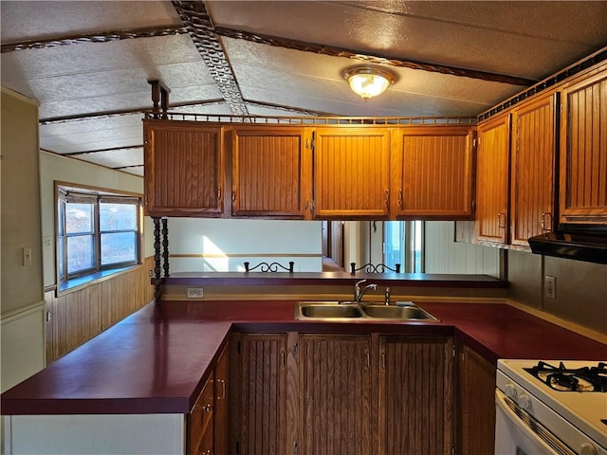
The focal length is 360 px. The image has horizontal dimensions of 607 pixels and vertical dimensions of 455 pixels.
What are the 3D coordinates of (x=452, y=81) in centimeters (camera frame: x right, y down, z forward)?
(85, -83, 204)

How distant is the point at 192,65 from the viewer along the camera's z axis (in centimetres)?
216

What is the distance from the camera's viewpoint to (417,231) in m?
4.39

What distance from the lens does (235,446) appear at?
2023 mm

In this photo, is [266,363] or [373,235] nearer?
[266,363]

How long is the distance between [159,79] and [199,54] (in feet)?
1.43

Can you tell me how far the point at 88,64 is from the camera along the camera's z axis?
6.51ft

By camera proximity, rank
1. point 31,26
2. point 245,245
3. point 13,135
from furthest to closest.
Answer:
point 245,245, point 13,135, point 31,26

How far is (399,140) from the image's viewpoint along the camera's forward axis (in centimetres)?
235

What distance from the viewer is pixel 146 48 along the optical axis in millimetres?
1888

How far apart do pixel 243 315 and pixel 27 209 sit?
1.69 m

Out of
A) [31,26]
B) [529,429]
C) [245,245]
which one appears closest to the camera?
[529,429]

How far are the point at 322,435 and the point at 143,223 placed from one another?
4723mm

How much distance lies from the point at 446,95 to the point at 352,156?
695mm

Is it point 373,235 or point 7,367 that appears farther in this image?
point 373,235

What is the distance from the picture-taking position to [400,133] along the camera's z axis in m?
2.35

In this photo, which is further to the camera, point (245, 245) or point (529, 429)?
point (245, 245)

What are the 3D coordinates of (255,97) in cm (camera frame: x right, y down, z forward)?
(-38, -102, 280)

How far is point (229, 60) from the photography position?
210cm

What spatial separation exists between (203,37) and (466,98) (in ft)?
5.30

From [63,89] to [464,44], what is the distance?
2.35 meters

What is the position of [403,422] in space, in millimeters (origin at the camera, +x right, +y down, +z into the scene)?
(570, 1111, 2033)

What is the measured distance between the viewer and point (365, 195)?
2367 mm
